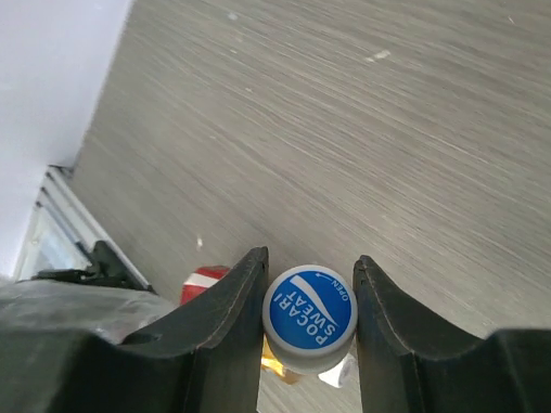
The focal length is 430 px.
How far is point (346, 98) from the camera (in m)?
0.40
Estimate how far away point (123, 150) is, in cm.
60.6
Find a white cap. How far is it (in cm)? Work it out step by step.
Pixel: (310, 308)
Edge pixels: (304, 265), (316, 372)
Size in pixels = sqrt((316 - 304)**2 + (372 - 265)**2) = 108 px
Actual size ~ 3.1 cm
Depth = focal length * actual size / size in pixels = 430 * 3.1 / 108 = 12.3 cm
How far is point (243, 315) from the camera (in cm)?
9.9
